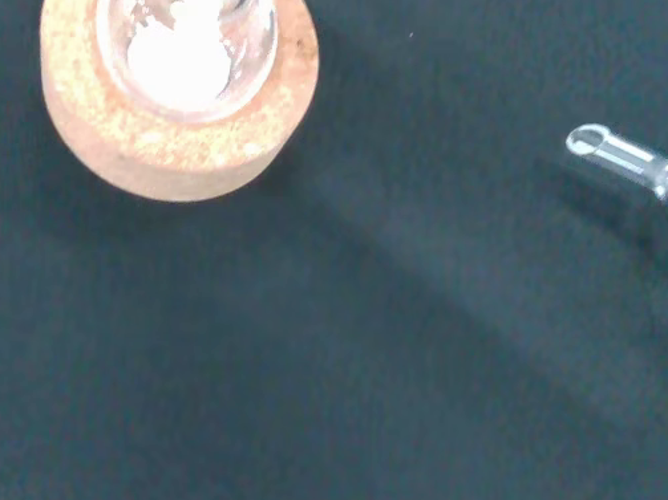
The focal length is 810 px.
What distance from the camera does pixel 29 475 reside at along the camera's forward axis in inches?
8.46

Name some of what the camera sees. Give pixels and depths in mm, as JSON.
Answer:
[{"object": "flask", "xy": [187, 48], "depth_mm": 216}]

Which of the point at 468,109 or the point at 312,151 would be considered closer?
the point at 312,151

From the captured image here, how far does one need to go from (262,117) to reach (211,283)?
5.3cm

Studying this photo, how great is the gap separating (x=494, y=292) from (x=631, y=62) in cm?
11.5

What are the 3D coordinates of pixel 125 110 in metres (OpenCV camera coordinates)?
(-0.056, -0.038, 0.217)

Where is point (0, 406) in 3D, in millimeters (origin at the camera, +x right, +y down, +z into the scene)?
(-89, 42, 217)

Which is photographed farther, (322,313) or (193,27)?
(322,313)

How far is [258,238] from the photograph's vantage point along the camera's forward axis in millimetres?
253

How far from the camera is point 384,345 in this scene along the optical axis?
0.845 ft

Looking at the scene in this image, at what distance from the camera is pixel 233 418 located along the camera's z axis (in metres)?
0.236

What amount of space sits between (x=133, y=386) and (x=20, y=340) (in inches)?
1.31

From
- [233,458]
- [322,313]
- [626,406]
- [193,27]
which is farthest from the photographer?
[626,406]

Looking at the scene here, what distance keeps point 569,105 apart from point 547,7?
0.040 meters

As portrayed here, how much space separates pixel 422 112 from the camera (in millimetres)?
284

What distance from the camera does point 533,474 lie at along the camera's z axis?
0.865 ft

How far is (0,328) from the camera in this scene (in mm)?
222

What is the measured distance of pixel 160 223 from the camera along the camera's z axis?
0.244m
